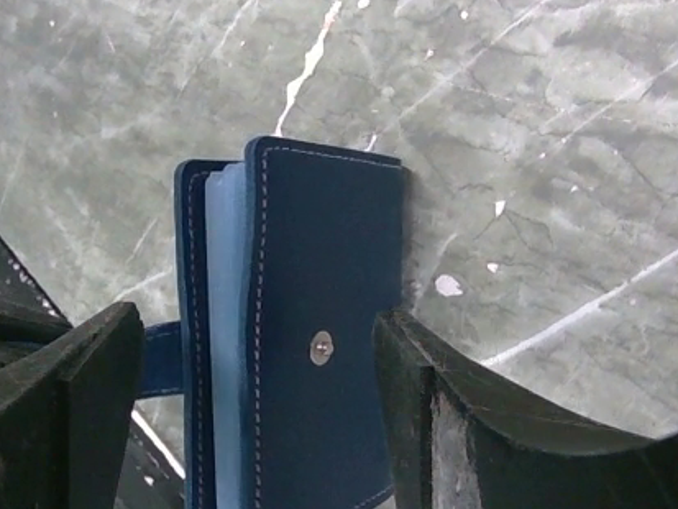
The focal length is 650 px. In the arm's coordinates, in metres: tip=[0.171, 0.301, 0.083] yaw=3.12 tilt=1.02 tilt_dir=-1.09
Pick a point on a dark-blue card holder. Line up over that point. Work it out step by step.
Dark-blue card holder: at (322, 222)
Going straight down, the gripper lands at: (287, 307)
Error right in the picture ~ -0.001 m
Error up in the picture ~ 0.020 m
Picture right, in the arm's axes = (cos(yaw), sin(yaw)) = (cos(3.12), sin(3.12)) = (-1.000, 0.022)
Picture up, in the arm's axes = (-sin(yaw), cos(yaw)) = (-0.022, -1.000)
Move = error right * picture right + error up * picture up = -0.001 * (-1.000, 0.022) + 0.020 * (-0.022, -1.000) = (0.001, -0.020) m
Target = tip + move = (0.171, 0.301) + (0.001, -0.020) = (0.172, 0.281) m
Length of the move = sqrt(0.001**2 + (-0.020)**2) = 0.02002 m
Already lined up (within 0.02 m)? 0.02002 >= 0.02, so no
